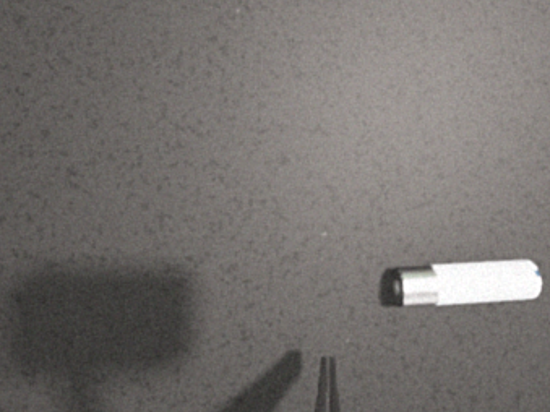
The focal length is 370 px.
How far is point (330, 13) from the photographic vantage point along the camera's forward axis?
0.17m

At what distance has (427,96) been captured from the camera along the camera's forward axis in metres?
0.17

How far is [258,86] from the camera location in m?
0.17

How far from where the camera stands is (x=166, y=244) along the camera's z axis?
17.4 cm

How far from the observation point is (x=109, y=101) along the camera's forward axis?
172 millimetres

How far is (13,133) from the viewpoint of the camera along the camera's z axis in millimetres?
173

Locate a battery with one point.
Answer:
(464, 283)

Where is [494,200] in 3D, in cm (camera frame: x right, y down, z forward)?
(10.8, -0.3, 17.0)

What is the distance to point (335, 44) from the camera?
0.17 metres

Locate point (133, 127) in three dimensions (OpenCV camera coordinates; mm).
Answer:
(-60, -34, 172)

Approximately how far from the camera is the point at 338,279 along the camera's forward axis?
17.3cm
